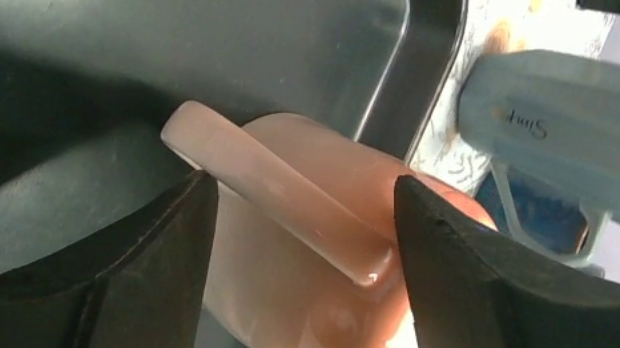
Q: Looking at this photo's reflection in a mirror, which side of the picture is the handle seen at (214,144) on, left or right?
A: right
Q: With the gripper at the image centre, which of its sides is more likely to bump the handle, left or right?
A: left
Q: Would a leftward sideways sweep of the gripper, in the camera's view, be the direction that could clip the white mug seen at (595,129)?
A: no
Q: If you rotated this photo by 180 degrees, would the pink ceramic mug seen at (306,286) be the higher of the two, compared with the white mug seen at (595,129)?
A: yes
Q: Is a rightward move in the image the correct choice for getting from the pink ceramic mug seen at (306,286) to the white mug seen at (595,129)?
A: yes
